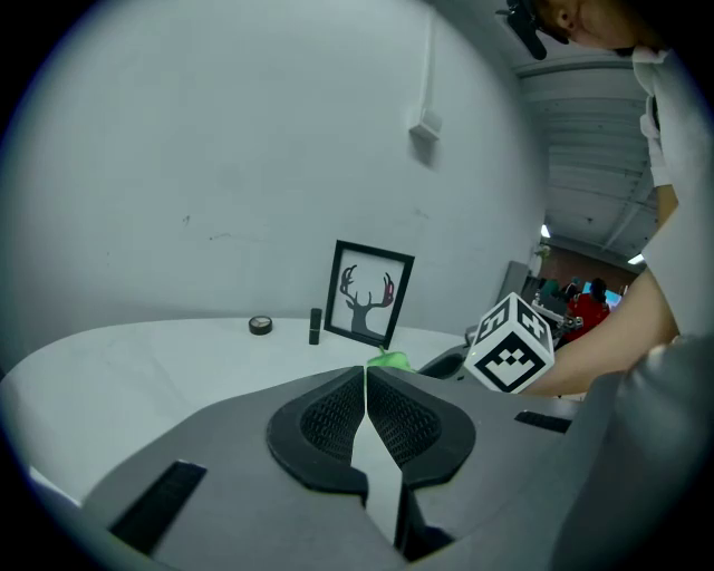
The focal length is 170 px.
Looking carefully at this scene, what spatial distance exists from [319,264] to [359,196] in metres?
0.193

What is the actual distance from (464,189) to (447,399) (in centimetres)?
71.4

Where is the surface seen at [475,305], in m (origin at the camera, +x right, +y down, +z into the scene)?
(0.646, 0.106, 0.852)

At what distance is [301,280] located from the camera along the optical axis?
0.391 meters

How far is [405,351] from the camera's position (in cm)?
35.3

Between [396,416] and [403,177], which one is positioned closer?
[396,416]

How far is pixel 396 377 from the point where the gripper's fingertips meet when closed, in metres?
0.021

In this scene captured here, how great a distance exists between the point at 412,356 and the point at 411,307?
270 mm

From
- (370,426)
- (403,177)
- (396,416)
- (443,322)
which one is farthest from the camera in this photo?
(443,322)

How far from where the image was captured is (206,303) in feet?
0.998

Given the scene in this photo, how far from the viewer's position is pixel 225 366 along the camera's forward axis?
0.702 ft

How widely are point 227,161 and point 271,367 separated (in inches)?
15.81

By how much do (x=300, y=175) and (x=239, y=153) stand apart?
0.138 metres

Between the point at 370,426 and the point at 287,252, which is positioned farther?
the point at 287,252

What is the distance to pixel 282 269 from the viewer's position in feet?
1.192

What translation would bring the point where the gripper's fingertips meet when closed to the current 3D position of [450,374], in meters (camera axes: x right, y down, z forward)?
(0.128, 0.083, 0.117)

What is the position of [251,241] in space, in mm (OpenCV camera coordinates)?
(-233, -95, 314)

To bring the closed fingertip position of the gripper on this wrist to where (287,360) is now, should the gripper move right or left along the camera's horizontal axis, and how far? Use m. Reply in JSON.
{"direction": "left", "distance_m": 0.138}

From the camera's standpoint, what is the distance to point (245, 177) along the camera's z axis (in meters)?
0.266

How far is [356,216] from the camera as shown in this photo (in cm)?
39.8

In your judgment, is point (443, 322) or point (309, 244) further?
point (443, 322)

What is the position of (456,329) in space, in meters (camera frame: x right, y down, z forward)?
(0.516, 0.236, 0.836)

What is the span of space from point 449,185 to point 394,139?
9.84 inches

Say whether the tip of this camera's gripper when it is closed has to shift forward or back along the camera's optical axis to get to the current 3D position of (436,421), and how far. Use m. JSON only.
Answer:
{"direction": "back", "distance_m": 0.061}

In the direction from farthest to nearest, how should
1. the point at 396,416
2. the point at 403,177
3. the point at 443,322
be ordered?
the point at 443,322, the point at 403,177, the point at 396,416

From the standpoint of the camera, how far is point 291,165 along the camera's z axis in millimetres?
296

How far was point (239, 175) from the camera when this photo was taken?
258 mm
